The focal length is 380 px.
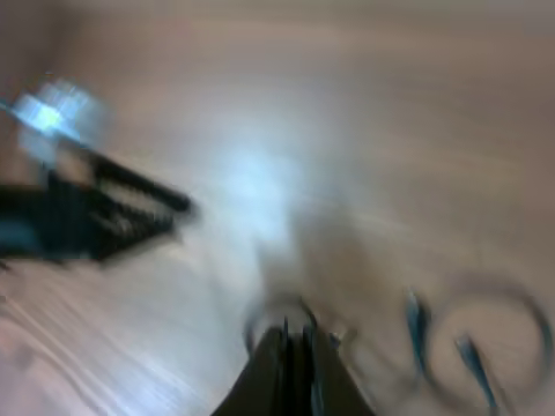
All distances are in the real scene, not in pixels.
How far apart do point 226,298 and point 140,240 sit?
0.835 ft

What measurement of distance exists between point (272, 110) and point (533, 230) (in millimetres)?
346

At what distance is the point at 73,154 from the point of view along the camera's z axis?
0.264 metres

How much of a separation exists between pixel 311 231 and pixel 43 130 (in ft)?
0.950

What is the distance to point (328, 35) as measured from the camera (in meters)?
0.505

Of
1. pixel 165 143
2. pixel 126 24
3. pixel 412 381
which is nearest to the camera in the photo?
pixel 412 381

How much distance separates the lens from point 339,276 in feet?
1.411

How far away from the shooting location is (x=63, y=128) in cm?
27.5

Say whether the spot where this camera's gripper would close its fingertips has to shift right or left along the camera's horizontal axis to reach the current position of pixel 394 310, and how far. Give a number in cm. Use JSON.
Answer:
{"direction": "right", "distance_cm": 12.1}

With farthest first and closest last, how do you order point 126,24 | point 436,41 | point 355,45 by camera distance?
1. point 126,24
2. point 355,45
3. point 436,41

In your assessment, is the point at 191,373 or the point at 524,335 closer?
the point at 524,335

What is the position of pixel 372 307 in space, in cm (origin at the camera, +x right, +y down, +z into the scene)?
(10.5, 11.0, 40.6)

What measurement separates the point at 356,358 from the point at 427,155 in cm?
23.9

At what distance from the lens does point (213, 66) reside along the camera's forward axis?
0.586m

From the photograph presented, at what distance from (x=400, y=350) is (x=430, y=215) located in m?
0.147

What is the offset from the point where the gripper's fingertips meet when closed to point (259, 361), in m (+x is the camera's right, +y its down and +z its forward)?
(-0.008, -0.005, -0.022)

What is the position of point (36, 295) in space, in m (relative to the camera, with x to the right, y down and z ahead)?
(-0.404, 0.147, 0.649)

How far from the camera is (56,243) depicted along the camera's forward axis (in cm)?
23.6

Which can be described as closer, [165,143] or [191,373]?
[191,373]

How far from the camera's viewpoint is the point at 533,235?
353 mm

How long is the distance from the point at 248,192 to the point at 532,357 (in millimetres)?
364

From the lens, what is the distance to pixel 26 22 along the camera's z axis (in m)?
0.775

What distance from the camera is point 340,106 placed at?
1.559ft

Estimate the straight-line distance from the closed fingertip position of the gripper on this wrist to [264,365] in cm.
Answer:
2.6

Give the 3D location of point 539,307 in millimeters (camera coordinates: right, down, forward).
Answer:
(248, 95, 339)

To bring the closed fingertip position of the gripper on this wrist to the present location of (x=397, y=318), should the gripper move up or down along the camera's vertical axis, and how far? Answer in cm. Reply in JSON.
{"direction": "down", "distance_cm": 8.3}
